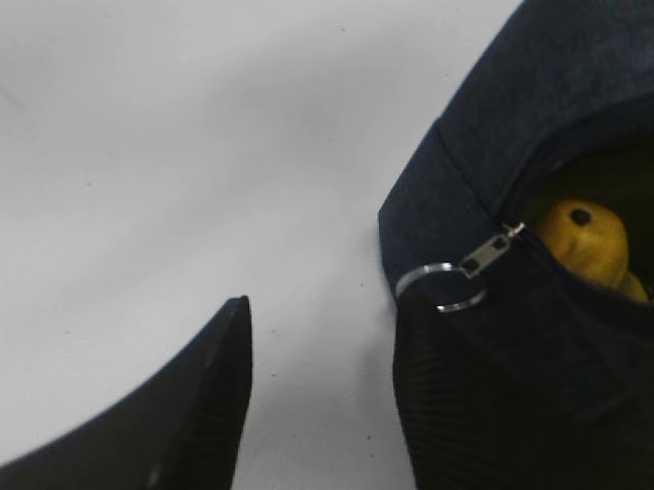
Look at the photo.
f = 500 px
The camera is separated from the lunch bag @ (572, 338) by 135 mm.
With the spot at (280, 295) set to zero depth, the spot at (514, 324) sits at -79 mm.
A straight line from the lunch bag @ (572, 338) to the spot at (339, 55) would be 254 mm long.
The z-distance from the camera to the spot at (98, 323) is 209 mm.
